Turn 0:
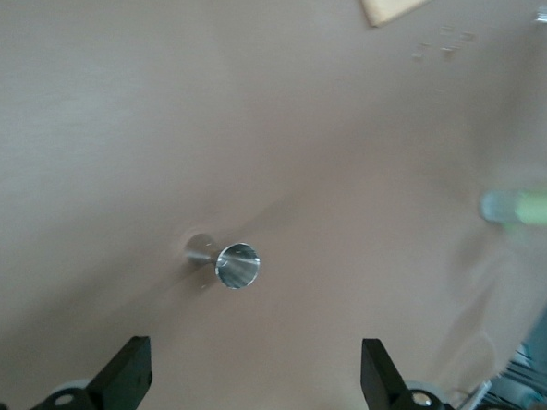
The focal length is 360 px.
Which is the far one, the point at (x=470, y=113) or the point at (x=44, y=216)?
The more distant is the point at (x=470, y=113).
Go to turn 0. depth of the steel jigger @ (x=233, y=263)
About 37.3 centimeters.
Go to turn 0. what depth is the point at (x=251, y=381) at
I'd say 51.3 centimeters.
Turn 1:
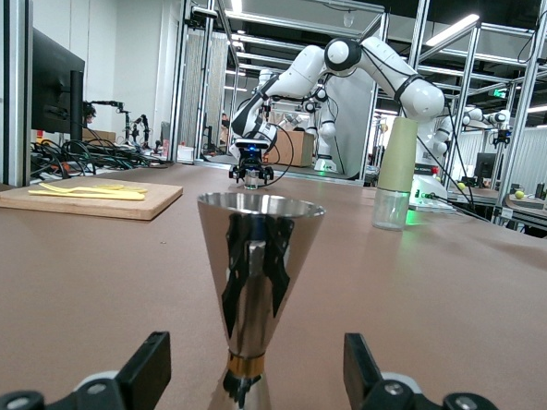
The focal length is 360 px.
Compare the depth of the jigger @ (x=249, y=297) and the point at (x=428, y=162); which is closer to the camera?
That's the jigger @ (x=249, y=297).
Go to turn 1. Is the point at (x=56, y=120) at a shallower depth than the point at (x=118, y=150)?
yes
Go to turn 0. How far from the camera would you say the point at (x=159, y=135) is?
42.8 centimeters, roughly.
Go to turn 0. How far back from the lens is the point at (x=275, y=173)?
Approximately 51.3 centimeters.
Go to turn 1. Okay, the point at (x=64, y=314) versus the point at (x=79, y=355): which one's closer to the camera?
Should be the point at (x=79, y=355).
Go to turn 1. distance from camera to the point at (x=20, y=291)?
It's 28.3 centimeters away.
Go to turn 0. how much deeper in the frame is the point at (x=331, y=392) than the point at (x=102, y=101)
20.1 centimeters more distance.
